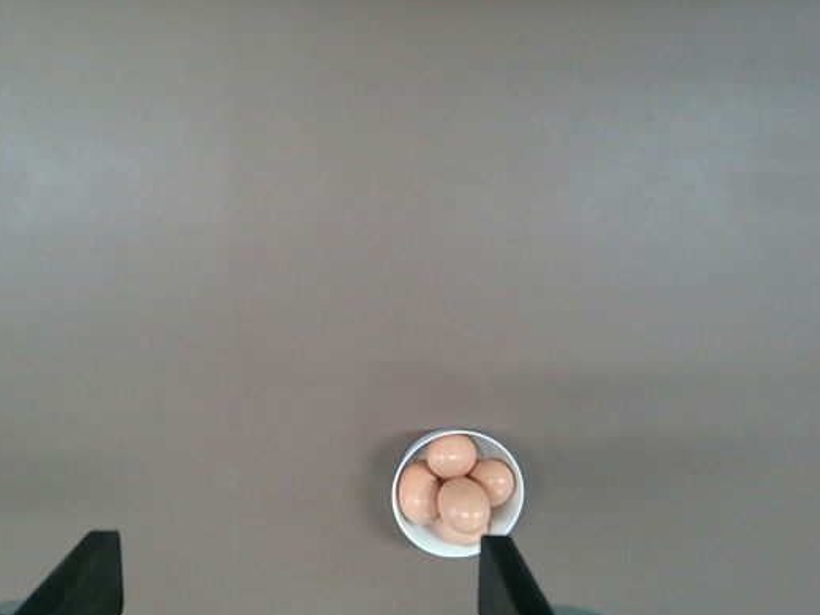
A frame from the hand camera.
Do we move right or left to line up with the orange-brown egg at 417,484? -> For the orange-brown egg at 417,484, it's right.
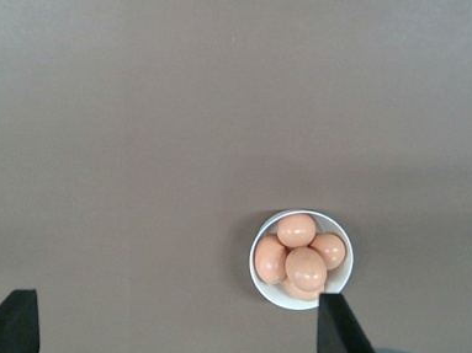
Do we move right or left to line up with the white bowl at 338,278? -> For the white bowl at 338,278, it's right.
